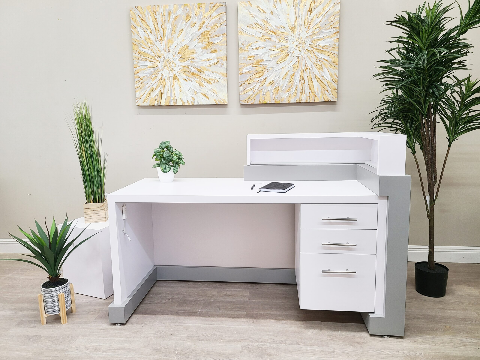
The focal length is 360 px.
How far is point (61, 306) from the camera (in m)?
2.061
